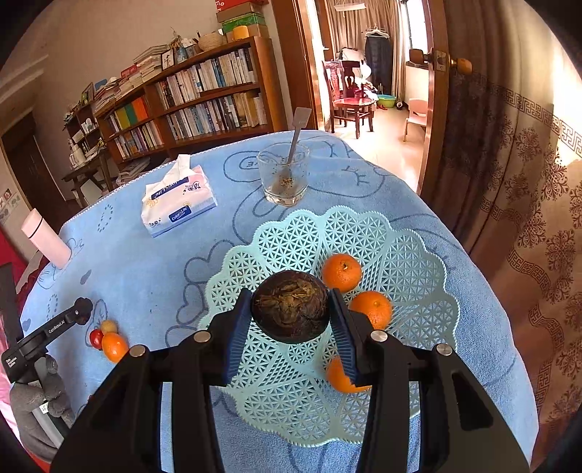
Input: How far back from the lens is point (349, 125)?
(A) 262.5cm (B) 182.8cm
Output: A
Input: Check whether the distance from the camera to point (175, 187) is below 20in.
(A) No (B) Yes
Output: B
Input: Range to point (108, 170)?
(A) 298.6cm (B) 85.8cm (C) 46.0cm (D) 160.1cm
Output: D
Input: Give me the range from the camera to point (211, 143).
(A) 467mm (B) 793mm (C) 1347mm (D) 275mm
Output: C
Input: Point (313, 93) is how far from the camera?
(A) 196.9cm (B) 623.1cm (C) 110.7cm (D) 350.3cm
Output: C
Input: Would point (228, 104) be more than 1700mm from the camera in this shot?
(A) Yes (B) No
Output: B
